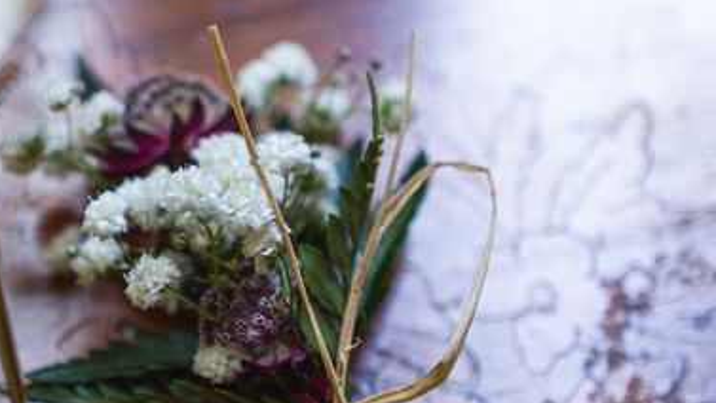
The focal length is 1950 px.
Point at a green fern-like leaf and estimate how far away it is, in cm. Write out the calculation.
Location: (390, 248)
Edges: (359, 327), (424, 153)
Size in pixels = √((424 − 359)² + (327 − 153)²) = 186 px
Physical size ≈ 3.3 cm
Distance from the camera = focal length × physical size ÷ size in pixels = 1950 × 3.3 ÷ 186 = 34.6 cm
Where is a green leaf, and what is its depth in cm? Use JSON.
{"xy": [162, 398], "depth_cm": 32.6}
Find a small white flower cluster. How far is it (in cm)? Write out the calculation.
Location: (200, 198)
Edges: (52, 251), (390, 107)
Size in pixels = √((390 − 52)² + (251 − 107)²) = 367 px
Physical size ≈ 6.2 cm
Distance from the camera = focal length × physical size ÷ size in pixels = 1950 × 6.2 ÷ 367 = 32.9 cm
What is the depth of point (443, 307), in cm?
34.3
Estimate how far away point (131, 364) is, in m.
0.330
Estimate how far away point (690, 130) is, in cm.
36.2
